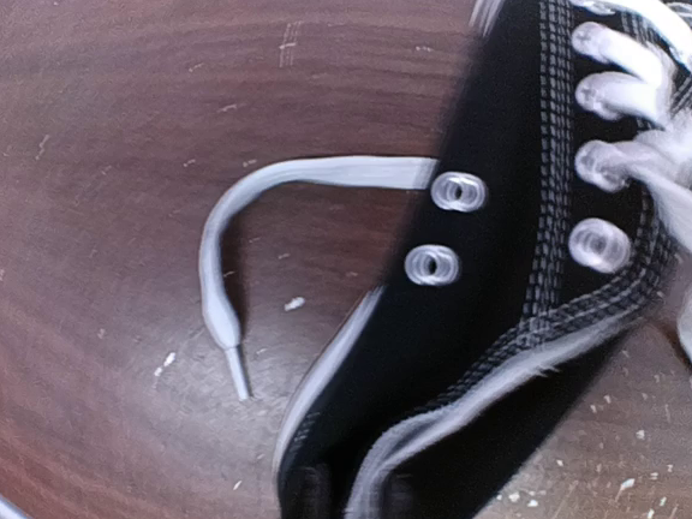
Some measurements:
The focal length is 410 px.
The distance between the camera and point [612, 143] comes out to three inches.
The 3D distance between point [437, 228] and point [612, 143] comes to two inches.
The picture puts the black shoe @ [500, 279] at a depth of four inches.
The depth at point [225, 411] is five inches.
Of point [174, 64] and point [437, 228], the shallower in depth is point [437, 228].
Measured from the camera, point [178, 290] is five inches away.
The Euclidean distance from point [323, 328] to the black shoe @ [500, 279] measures two inches.
